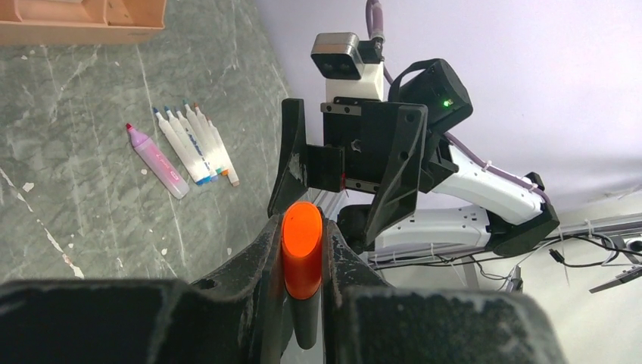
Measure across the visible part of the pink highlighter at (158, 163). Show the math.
Actual size ≈ 10.3 cm
Edges: (126, 124), (184, 195)
Size in pixels = √((184 − 126)² + (195 − 124)²) = 92 px
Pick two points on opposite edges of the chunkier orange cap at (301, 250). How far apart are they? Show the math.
Actual size ≈ 1.2 cm
Edges: (282, 250), (320, 250)
Size in pixels = 320 − 282 = 38 px
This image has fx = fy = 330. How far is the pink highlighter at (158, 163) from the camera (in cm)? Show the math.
Depth = focal length × actual size / size in pixels = 330 × 10.3 / 92 = 36.9 cm
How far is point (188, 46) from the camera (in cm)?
49.8
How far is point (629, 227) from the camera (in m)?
0.724
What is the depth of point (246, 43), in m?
0.657
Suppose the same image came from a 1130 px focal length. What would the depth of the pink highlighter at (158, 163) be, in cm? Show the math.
Depth = focal length × actual size / size in pixels = 1130 × 10.3 / 92 = 126.5 cm
